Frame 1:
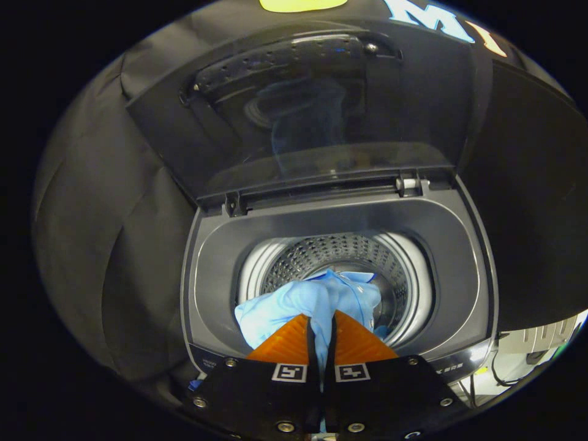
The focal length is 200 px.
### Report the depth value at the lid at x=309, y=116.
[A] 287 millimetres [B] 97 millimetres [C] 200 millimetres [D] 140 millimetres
C

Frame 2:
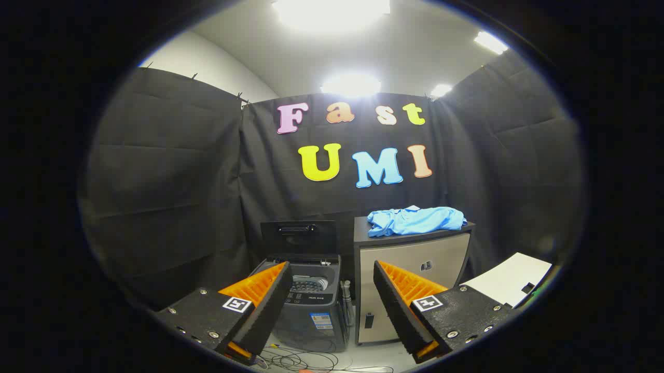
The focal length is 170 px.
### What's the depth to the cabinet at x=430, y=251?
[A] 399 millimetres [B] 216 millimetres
A

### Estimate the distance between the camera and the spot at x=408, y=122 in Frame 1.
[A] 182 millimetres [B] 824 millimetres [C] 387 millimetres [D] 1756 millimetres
A

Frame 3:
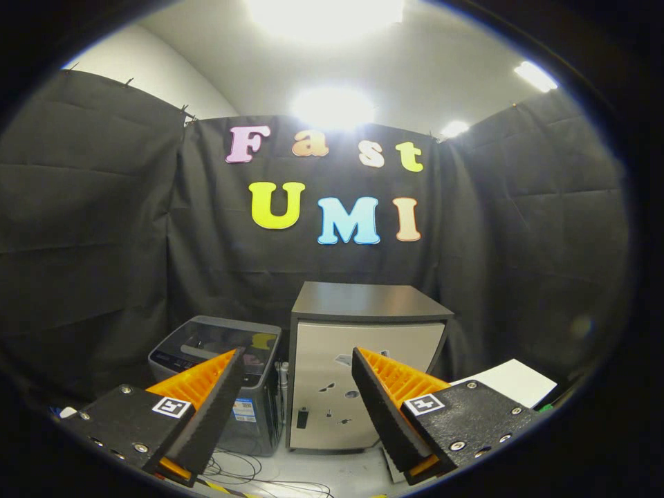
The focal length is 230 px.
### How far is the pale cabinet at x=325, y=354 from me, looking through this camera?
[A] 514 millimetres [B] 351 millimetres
A

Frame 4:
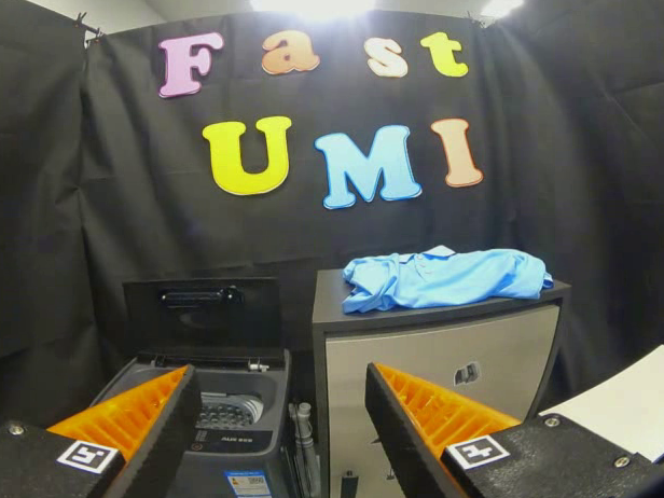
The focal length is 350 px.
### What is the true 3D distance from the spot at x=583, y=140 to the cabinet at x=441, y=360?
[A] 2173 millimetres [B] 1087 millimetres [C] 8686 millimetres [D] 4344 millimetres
B

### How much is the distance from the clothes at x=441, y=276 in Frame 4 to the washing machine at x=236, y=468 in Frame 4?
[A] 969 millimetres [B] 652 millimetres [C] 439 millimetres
C

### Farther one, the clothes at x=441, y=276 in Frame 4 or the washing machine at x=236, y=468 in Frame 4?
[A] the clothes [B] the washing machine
A

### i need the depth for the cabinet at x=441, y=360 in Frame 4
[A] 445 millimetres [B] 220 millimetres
A

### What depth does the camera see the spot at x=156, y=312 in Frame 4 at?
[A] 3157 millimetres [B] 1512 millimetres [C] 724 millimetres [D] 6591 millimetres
C

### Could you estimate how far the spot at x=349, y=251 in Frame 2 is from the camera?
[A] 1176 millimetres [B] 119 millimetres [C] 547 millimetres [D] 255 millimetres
A

